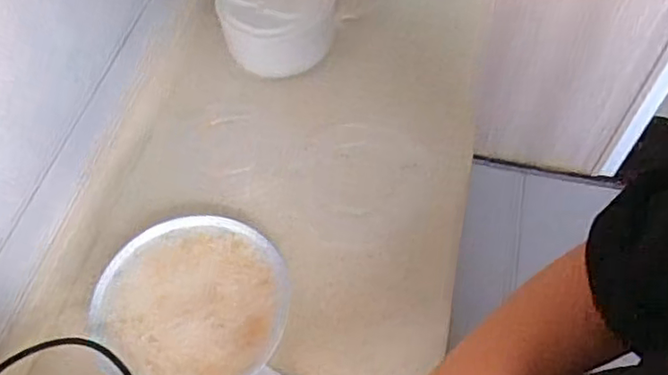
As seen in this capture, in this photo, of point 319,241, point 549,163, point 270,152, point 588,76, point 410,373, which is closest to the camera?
point 410,373

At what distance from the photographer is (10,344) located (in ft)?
1.822

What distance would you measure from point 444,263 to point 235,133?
300mm

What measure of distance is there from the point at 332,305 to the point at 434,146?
0.783 ft

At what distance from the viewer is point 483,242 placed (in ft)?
5.729

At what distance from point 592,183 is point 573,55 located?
14.99 inches

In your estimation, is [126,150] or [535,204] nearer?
[126,150]

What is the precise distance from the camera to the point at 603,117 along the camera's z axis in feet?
5.110

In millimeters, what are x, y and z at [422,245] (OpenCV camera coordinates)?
(95, 63, 652)

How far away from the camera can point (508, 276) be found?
1.750 metres

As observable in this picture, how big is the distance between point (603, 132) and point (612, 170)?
11.4 cm

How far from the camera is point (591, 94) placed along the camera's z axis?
153.4cm

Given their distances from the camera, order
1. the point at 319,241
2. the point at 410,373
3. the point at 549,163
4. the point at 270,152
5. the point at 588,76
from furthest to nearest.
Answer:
the point at 549,163 → the point at 588,76 → the point at 270,152 → the point at 319,241 → the point at 410,373

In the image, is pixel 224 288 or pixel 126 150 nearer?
pixel 224 288

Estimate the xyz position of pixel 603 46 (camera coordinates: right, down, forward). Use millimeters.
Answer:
(633, -332, 1433)

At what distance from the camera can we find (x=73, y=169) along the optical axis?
25.67 inches

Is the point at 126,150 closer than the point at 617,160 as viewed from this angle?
Yes

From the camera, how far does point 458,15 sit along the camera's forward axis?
4.617 feet

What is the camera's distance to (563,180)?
1660mm

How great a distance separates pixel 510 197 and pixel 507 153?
0.129m

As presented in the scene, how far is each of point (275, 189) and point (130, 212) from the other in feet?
0.543

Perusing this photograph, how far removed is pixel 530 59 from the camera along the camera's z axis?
4.909 ft

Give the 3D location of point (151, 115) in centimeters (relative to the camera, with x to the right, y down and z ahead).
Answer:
(-22.2, -8.6, 72.2)
